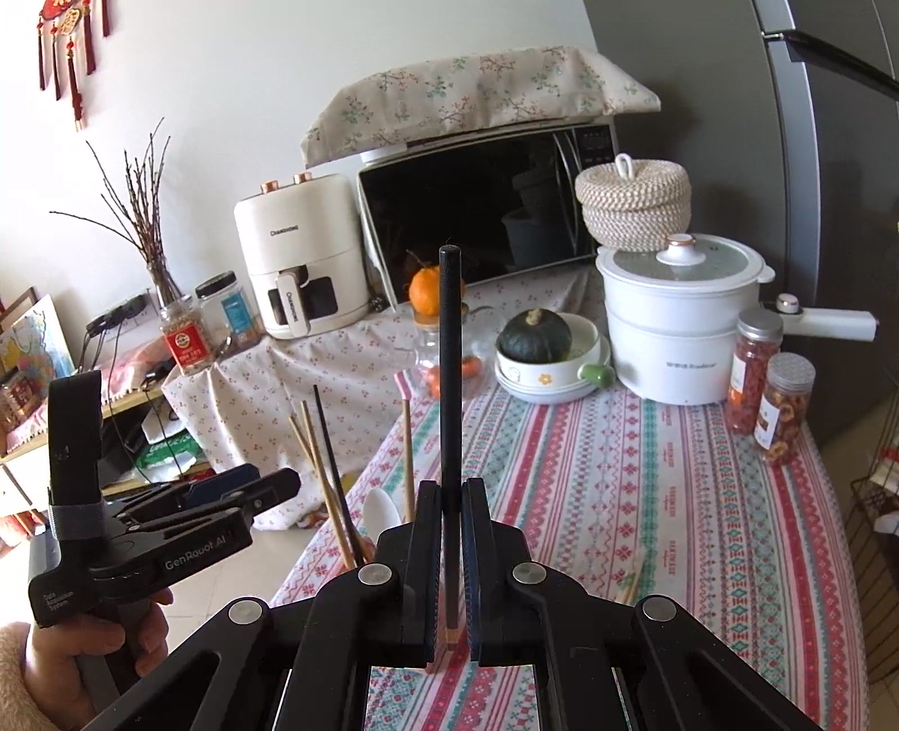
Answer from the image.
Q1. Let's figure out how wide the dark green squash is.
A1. Roughly 103 millimeters.

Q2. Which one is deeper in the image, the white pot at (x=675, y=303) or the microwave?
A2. The microwave.

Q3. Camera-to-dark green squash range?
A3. Roughly 567 millimeters.

